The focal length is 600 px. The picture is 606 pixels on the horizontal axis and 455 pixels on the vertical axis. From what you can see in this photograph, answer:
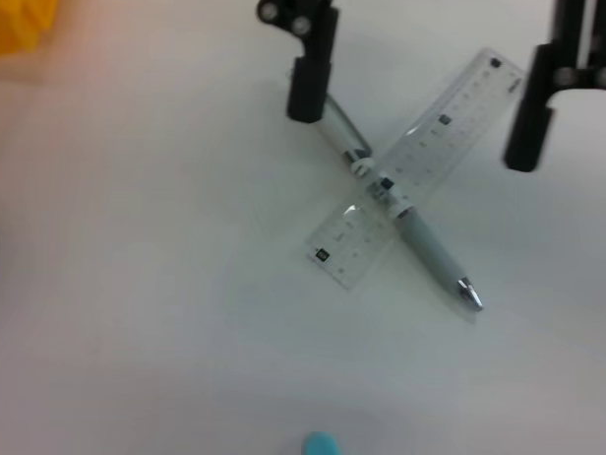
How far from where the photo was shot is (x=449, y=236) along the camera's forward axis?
0.294 meters

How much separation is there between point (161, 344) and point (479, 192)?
171 millimetres

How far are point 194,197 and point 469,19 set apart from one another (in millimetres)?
181

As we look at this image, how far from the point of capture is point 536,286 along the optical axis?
290mm

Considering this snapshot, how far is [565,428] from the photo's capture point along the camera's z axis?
269mm

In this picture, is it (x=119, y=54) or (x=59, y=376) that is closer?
(x=59, y=376)

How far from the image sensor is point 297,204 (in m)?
0.295

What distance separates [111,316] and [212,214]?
0.066 m

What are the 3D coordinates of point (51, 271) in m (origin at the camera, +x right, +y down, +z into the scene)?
(-0.116, 0.020, 0.277)

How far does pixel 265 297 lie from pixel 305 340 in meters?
0.027

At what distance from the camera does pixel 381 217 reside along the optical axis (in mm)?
295

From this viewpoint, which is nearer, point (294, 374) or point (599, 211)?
point (294, 374)

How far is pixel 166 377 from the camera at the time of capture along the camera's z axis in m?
0.265

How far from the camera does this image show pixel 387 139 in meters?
0.309

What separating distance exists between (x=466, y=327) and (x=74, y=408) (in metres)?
0.179

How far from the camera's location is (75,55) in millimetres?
314

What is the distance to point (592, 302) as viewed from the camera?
0.947 ft

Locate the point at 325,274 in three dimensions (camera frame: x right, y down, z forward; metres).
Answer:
(0.011, 0.022, 0.285)

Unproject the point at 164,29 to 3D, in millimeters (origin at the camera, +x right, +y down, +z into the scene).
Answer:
(-74, -106, 322)

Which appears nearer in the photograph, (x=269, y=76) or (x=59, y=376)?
(x=59, y=376)

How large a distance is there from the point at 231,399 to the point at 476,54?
0.220 metres
